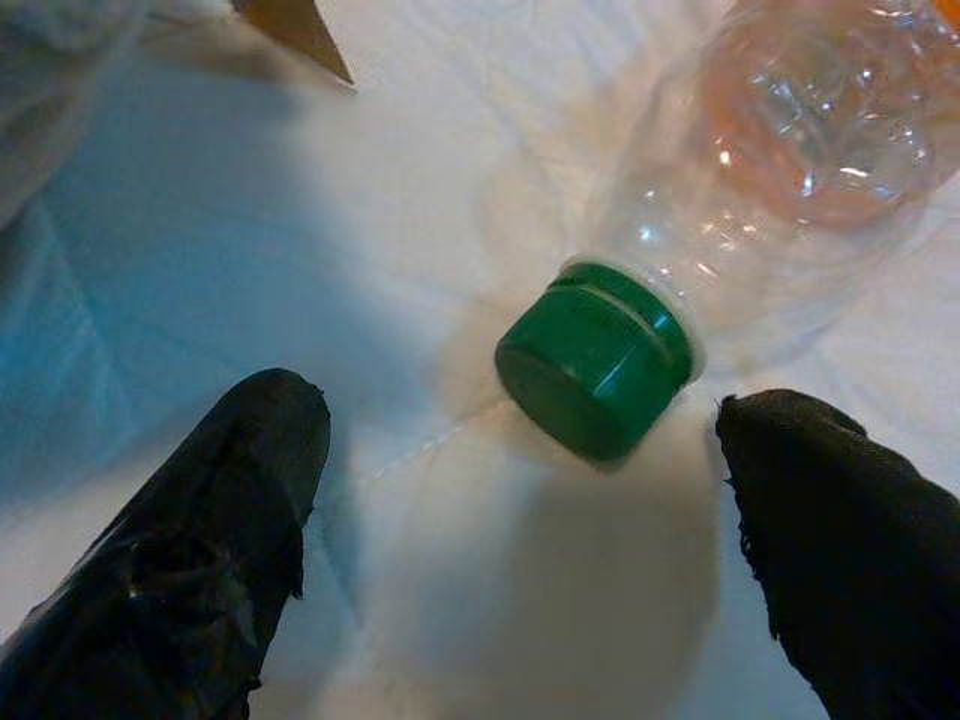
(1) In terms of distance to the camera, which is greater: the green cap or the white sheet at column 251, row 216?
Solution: I'd go with the white sheet.
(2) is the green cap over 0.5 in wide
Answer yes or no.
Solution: Yes
